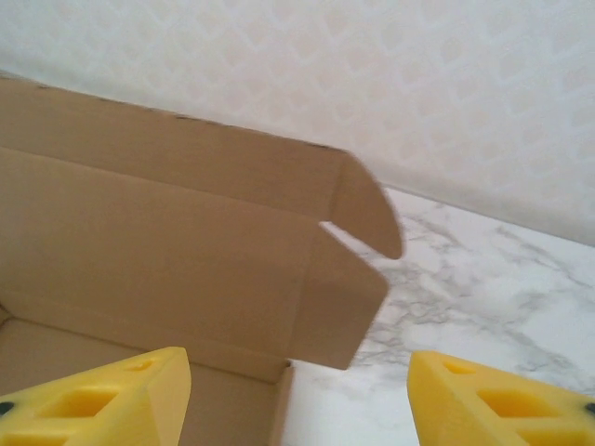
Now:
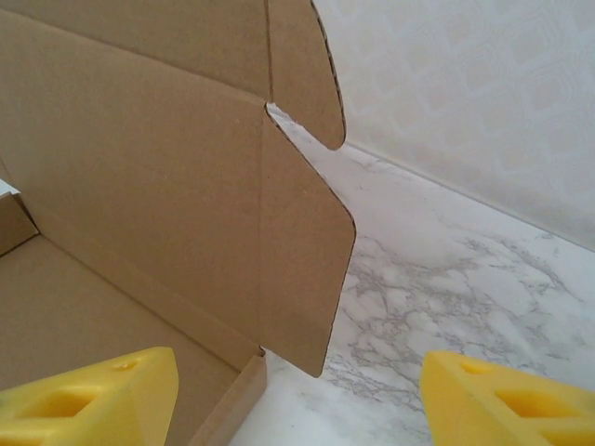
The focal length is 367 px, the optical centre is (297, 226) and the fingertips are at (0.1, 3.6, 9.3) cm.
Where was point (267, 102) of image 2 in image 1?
[324, 221]
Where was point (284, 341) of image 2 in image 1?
[317, 353]
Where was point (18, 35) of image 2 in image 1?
[46, 172]
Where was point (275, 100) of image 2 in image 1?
[333, 221]
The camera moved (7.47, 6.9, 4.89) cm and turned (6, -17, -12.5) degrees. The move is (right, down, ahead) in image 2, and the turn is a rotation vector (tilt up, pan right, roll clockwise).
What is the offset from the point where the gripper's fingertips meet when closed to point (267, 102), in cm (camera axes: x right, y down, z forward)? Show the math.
Same point in image 1: (324, 221)
Lens distortion: small
With the camera's turn undone = (324, 221) rotated by (-6, 17, 12.5) degrees = (435, 279)
Disparity in y = 279 − 102 = 177 px
Pixels from centre = 279 − 226 = 53 px
Depth = (focal length × move down − pixels from centre × move ahead) ÷ disparity = (367 × 6.9 − 53 × 4.89) ÷ 177 = (2532.3 − 259.17) ÷ 177 = 2273.13 ÷ 177 = 12.8 cm
Right of the camera = (x − centre x) × depth ÷ focal length = (267 − 297) × 12.8 ÷ 367 = -1.0 cm
Down from the camera = (y − centre y) × depth ÷ focal length = (102 − 226) × 12.8 ÷ 367 = -4.3 cm
Offset = (right, down, depth) − fingertips = (-1.0, -4.3, 12.8) − (0.1, 3.6, 9.3) = (-1.1, -7.9, 3.5) cm
Between the fingers? no
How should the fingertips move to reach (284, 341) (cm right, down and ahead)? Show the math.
Same point in image 1: (317, 353)
Lens distortion: small
With the camera's turn undone = (317, 353) rotated by (-6, 17, 12.5) degrees = (398, 420)
Disparity in x = 398 − 284 = 114 px
Pixels from centre = 398 − 297 = 101 px
Depth = (focal length × move right − pixels from centre × move ahead) ÷ disparity = (367 × 7.47 − 101 × 4.89) ÷ 114 = (2741.49 − 493.89) ÷ 114 = 2247.6 ÷ 114 = 19.7 cm
Right of the camera = (x − centre x) × depth ÷ focal length = (284 − 297) × 19.7 ÷ 367 = -0.7 cm
Down from the camera = (y − centre y) × depth ÷ focal length = (341 − 226) × 19.7 ÷ 367 = 6.2 cm
Offset = (right, down, depth) − fingertips = (-0.7, 6.2, 19.7) − (0.1, 3.6, 9.3) = (-0.8, 2.6, 10.4) cm
Between the fingers? no
